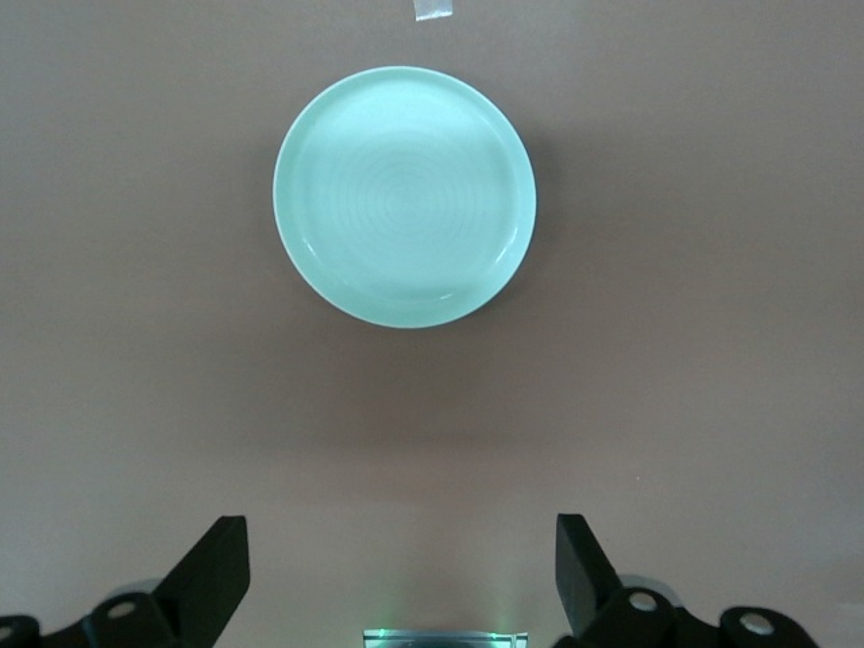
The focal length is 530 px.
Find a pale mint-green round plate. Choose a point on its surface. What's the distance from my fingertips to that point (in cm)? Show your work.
Where the fingertips would meet: pixel (403, 527), depth ≈ 16.4 cm
Pale mint-green round plate: pixel (407, 195), depth ≈ 38.4 cm
Ahead = object depth − fingertip depth = 38.4 − 16.4 = 22.0 cm
Right of the fingertips ≈ -1.1 cm
Down from the fingertips ≈ -16.1 cm
Total distance = √(ahead² + right² + down²) = √(22.0² + (-1.1)² + (-16.1)²) = 27.3 cm
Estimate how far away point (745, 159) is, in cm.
36.8
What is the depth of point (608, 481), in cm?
51.0
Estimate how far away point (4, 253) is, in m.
0.412
